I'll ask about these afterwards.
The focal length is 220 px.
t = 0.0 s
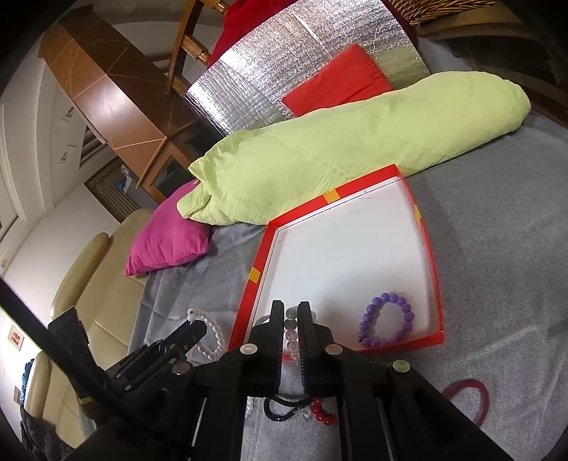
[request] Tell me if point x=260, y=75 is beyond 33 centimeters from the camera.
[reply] Yes
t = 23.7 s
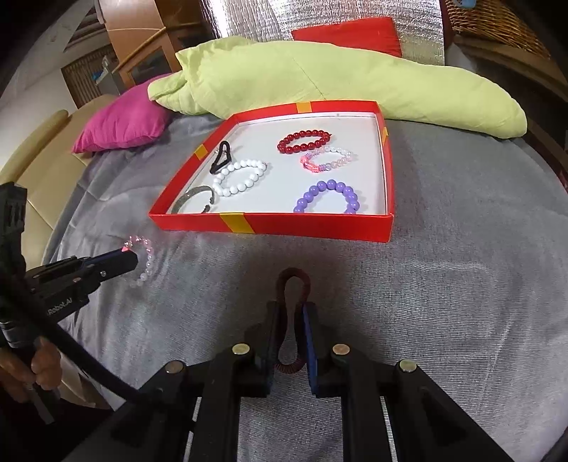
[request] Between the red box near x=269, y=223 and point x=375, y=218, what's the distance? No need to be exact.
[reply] Around 8 centimeters
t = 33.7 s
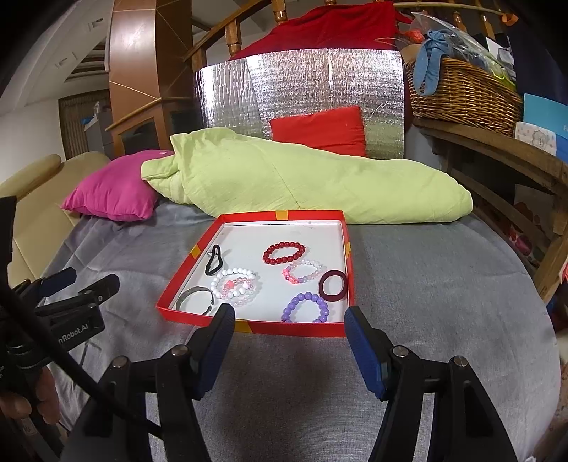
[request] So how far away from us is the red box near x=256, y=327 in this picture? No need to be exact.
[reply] Around 24 centimeters
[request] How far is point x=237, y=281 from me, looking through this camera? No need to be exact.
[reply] Around 32 centimeters
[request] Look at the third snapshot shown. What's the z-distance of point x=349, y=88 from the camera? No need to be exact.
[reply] Around 74 centimeters
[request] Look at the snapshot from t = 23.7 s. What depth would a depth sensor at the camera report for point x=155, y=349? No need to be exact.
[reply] Around 16 centimeters
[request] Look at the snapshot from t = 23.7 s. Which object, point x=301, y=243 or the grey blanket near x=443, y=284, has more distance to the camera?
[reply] Point x=301, y=243
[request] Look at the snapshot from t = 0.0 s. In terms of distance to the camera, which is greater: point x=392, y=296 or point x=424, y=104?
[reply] Point x=424, y=104
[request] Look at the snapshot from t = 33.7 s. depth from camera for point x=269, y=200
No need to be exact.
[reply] Around 47 centimeters
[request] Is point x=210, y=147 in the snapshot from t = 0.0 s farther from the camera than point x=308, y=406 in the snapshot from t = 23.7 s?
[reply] Yes
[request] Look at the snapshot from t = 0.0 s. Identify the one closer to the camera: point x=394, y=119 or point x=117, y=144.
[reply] Point x=394, y=119
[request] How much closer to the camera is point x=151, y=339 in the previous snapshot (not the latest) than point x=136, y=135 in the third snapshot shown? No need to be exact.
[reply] 64 centimeters
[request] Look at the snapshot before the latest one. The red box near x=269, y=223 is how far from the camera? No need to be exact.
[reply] Around 18 centimeters
